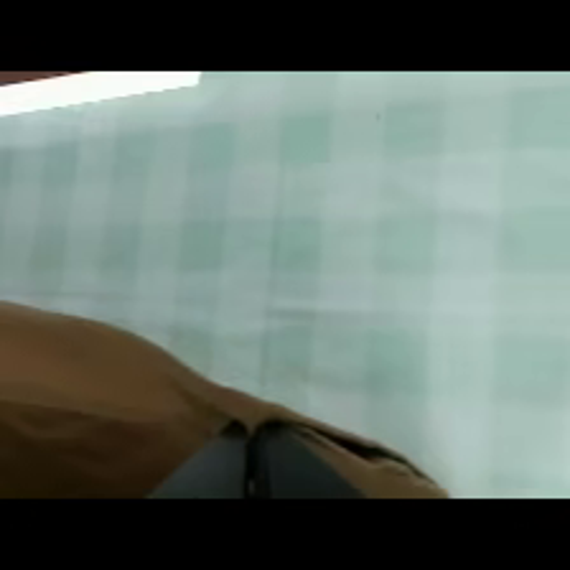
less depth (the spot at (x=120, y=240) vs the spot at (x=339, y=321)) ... the spot at (x=339, y=321)
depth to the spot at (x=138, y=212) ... 19.3 in
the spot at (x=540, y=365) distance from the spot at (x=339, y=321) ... 5.0 in
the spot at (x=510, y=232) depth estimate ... 14.7 in
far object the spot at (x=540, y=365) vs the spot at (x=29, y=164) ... the spot at (x=29, y=164)
